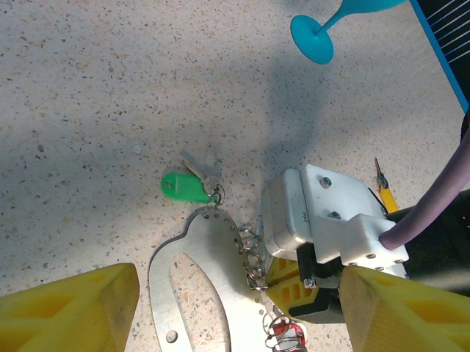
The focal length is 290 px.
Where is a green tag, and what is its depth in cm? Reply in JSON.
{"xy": [185, 187], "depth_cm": 23.6}
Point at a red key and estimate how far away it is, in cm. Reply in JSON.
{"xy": [288, 336], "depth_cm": 24.3}
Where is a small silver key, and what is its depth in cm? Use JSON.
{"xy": [207, 182], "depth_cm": 24.8}
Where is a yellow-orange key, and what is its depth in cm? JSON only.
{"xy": [385, 192], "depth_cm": 36.1}
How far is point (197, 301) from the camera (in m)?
0.216
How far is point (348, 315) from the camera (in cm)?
8.8
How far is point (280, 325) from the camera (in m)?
0.242
